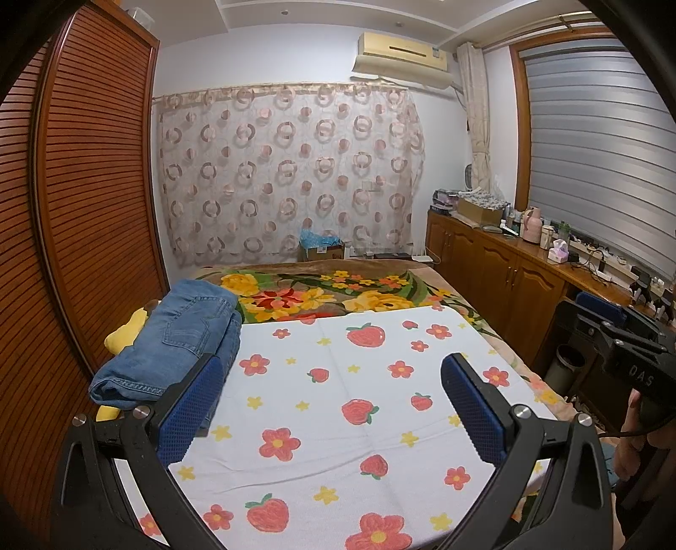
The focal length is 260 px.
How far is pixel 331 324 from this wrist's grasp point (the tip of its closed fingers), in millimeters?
397

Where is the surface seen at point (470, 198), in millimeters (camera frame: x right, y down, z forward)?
(1070, -659, 1731)

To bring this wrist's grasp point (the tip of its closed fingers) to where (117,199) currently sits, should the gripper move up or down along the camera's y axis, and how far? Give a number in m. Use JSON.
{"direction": "up", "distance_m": 0.360}

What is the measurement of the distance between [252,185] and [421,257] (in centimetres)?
157.6

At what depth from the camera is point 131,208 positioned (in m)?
0.82

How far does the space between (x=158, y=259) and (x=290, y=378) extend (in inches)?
42.46

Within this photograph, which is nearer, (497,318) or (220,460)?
(220,460)

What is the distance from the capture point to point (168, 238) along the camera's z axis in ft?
6.23

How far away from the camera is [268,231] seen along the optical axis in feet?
6.72

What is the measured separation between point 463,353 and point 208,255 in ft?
6.86

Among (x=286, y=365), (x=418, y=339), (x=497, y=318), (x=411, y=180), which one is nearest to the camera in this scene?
(x=286, y=365)

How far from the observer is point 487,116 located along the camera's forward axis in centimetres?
155.1

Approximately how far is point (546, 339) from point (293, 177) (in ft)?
6.75

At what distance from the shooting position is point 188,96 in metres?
1.44

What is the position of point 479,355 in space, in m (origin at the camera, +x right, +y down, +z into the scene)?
(0.279, 0.134, 0.422)

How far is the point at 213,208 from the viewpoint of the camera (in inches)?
74.11

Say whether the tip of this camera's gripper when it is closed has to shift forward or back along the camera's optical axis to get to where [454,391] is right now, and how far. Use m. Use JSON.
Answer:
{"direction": "back", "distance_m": 0.036}

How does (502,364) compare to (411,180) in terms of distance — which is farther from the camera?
(411,180)

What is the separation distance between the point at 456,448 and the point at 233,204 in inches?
81.54

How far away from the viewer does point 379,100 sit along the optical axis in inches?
67.72

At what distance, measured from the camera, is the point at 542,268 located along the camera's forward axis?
105.9cm

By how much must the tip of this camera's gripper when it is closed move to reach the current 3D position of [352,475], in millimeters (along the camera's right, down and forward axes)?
(24, 185, 110)

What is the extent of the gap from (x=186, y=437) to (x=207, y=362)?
3.5 cm

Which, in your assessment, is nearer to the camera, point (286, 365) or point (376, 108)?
point (286, 365)

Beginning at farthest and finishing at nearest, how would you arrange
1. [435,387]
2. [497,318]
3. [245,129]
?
[245,129] > [497,318] > [435,387]

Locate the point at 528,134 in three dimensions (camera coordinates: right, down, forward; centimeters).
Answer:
(147.4, -111.6, 128.3)

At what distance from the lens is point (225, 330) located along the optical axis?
42.3 centimetres
